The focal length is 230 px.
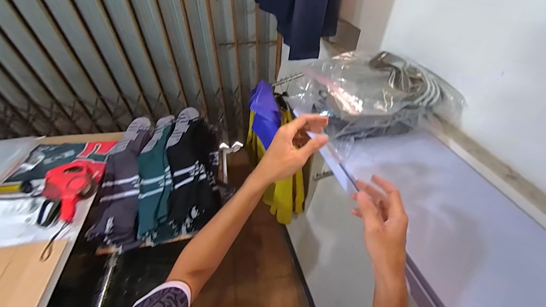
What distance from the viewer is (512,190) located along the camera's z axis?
500 mm

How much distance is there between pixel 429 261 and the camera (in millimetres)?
425

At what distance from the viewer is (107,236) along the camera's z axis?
0.739m

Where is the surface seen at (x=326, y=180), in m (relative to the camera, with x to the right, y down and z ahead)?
(0.271, 0.138, 1.175)

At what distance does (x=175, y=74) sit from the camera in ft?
5.700

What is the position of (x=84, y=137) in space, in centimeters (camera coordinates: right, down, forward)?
(-94.8, -7.9, 116.8)

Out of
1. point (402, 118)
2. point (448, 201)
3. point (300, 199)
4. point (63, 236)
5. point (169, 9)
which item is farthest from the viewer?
point (169, 9)

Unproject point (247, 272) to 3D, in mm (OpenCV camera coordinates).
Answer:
(-171, 788, 1535)

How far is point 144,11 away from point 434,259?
5.958 ft

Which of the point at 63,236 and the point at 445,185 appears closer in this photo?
the point at 445,185

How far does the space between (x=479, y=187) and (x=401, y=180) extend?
16.6 centimetres

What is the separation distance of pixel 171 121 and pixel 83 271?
68.3 centimetres

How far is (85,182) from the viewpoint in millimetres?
755

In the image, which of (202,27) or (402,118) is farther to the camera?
(202,27)

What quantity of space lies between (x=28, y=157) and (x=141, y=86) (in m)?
0.902

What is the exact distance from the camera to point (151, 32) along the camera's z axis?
151.8 centimetres

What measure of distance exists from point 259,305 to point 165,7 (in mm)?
1915

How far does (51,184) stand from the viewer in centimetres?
74.2

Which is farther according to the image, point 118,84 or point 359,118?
point 118,84

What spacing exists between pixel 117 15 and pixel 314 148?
1658mm

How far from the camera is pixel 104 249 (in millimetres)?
755

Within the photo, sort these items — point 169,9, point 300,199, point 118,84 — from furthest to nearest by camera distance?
point 118,84, point 169,9, point 300,199

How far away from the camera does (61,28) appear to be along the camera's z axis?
55.35 inches
